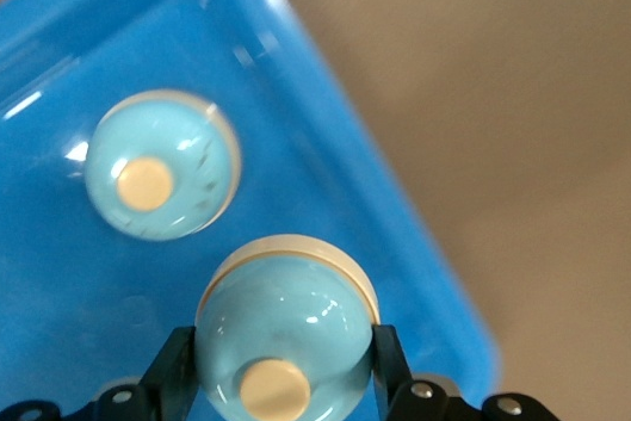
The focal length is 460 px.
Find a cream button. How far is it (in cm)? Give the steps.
Pixel: (276, 390)
Endpoints: (250, 367), (300, 417)
Size in pixels = sqrt((300 - 250)^2 + (417 - 367)^2) = 71 px
True size: about 1.9 cm
Distance from the camera = focal length * true size / size in pixels = 460 * 1.9 / 71 = 12.3 cm
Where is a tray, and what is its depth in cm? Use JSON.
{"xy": [53, 307], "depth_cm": 22.3}
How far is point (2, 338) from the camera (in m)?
0.225
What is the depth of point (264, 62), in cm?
19.0
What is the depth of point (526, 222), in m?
0.235
